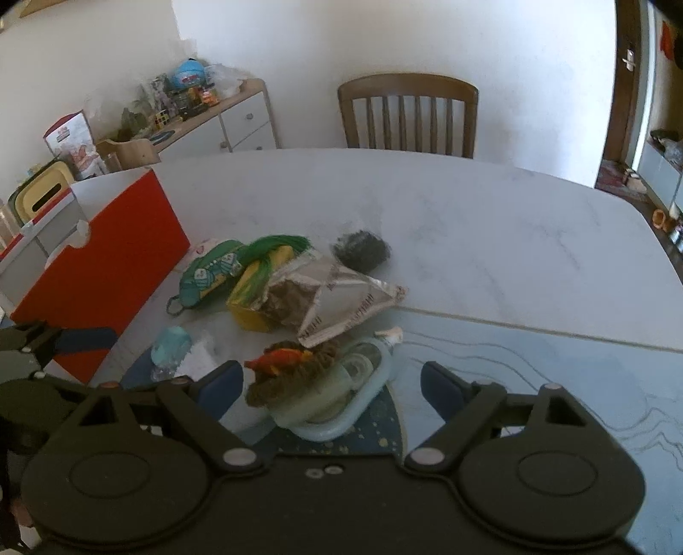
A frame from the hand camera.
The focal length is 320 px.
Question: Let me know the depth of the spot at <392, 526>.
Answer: About 4.0 cm

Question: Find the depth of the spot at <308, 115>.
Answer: About 105.6 cm

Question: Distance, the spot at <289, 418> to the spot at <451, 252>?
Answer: About 20.1 cm

